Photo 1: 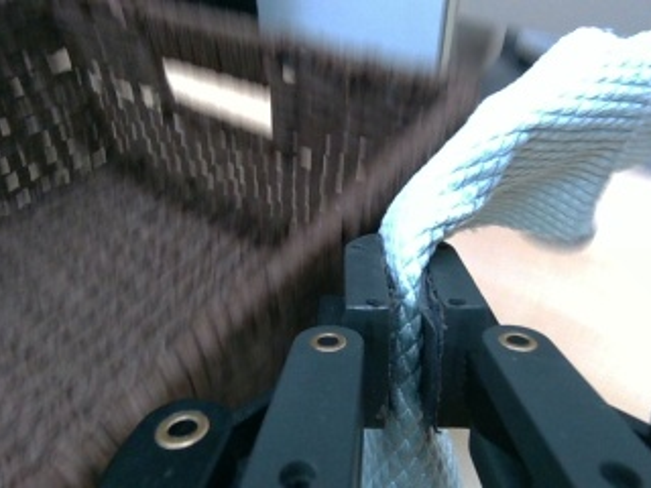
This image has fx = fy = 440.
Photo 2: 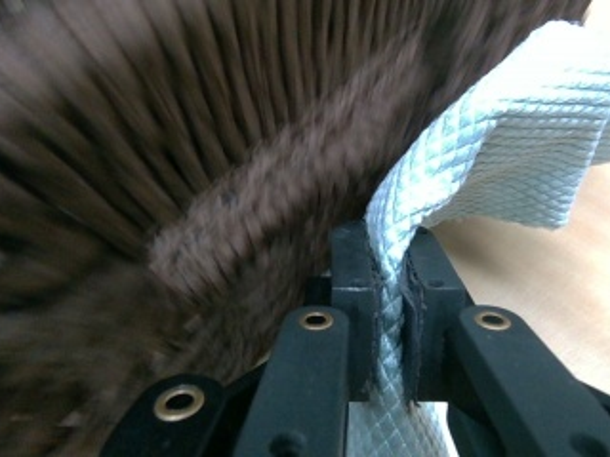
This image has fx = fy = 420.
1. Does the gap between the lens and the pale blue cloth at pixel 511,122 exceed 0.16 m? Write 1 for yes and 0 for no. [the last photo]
0
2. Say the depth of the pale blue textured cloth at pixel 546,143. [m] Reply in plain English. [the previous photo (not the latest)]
It's roughly 0.092 m from the lens.
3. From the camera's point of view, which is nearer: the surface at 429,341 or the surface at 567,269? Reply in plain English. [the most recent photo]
The closer one is the surface at 429,341.
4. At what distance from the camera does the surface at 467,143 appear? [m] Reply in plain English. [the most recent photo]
Its depth is about 0.083 m.
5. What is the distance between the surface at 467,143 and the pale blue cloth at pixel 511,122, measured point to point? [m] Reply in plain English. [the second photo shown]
Roughly 0.011 m in a straight line.
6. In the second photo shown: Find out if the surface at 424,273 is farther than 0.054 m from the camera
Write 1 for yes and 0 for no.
1
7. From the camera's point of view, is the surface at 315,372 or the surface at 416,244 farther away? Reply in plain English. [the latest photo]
That would be the surface at 416,244.
